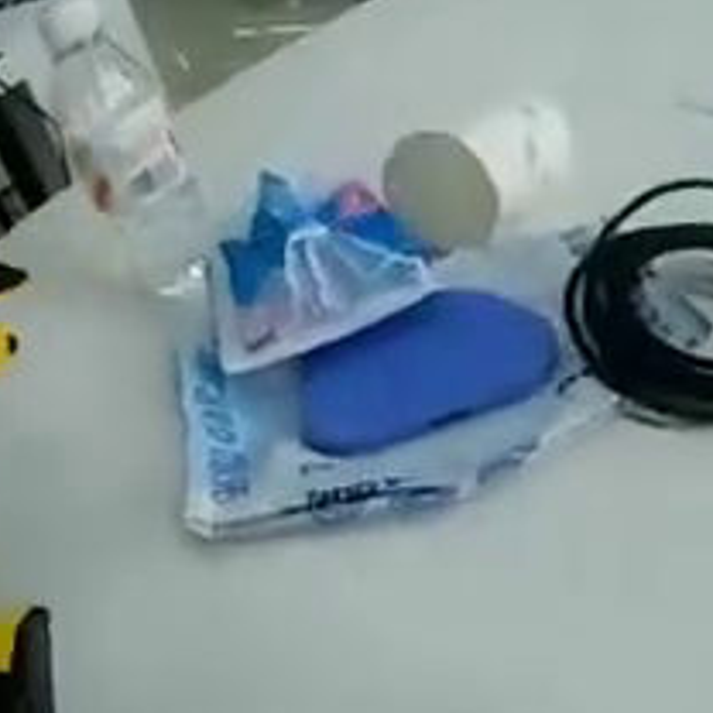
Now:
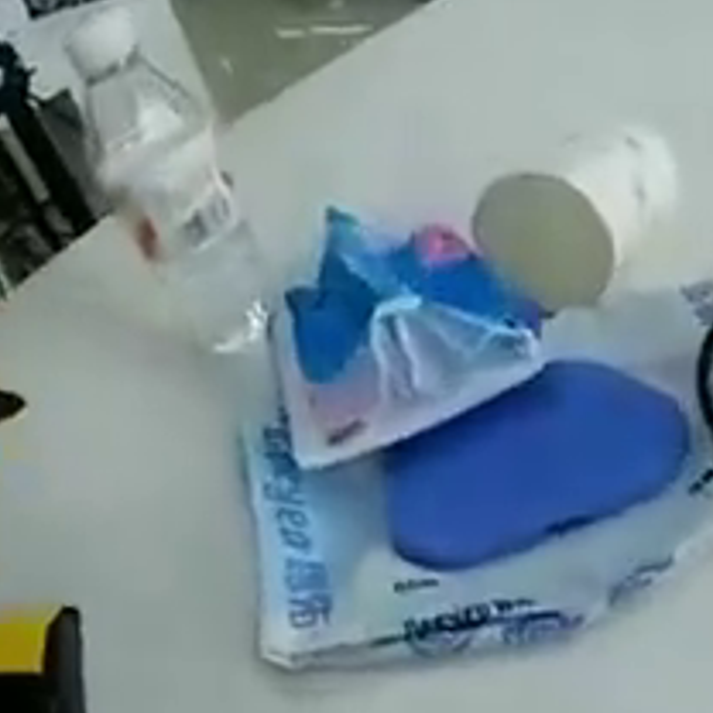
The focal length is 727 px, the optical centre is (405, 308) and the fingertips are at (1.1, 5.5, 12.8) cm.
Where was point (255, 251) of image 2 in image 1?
[199, 207]
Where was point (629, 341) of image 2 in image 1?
[513, 275]
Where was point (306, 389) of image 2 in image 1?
[234, 312]
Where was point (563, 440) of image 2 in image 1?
[448, 351]
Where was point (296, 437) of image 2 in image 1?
[223, 351]
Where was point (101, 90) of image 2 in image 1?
[67, 64]
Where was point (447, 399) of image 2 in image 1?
[350, 315]
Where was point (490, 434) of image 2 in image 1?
[387, 346]
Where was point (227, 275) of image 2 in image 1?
[174, 227]
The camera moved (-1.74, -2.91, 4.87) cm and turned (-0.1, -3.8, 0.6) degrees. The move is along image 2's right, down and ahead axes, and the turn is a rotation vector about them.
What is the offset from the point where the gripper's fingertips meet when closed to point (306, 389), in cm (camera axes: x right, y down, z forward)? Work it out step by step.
Same point in image 1: (234, 312)
Lens distortion: small
With the camera's turn undone = (234, 312) rotated by (0.1, 3.8, -0.6) degrees = (284, 312)
Disparity in y = 312 − 389 = -77 px
Pixels from centre = 312 − 308 = 4 px
Depth = (focal length × move down − pixels from centre × move ahead) / disparity = (727 × (-2.91) − 4 × 4.87) / (-77) = (-2115.57 − 19.48) / (-77) = -2135.05 / (-77) = 27.7 cm
Right of the camera = (x − centre x) × depth / focal length = (306 − 405) × 27.7 / 727 = -3.8 cm
Down from the camera = (y − centre y) × depth / focal length = (389 − 308) × 27.7 / 727 = 3.1 cm
Offset = (right, down, depth) − fingertips = (-3.8, 3.1, 27.7) − (1.1, 5.5, 12.8) = (-4.9, -2.4, 14.9) cm
Would closing now pinch that exact spot? no
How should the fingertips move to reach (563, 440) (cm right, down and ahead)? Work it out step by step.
Same point in image 1: (448, 351)
Lens distortion: small
With the camera's turn undone = (448, 351) rotated by (0.1, 3.8, -0.6) degrees = (497, 349)
Disparity in y = 349 − 440 = -91 px
Pixels from centre = 349 − 308 = 41 px
Depth = (focal length × move down − pixels from centre × move ahead) / disparity = (727 × (-2.91) − 41 × 4.87) / (-91) = (-2115.57 − 199.67) / (-91) = -2315.24 / (-91) = 25.4 cm
Right of the camera ≈ 5.7 cm
Down from the camera ≈ 4.8 cm
Offset = (right, down, depth) − fingertips = (5.7, 4.8, 25.4) − (1.1, 5.5, 12.8) = (4.6, -0.7, 12.6) cm
Would closing now pinch that exact spot? no
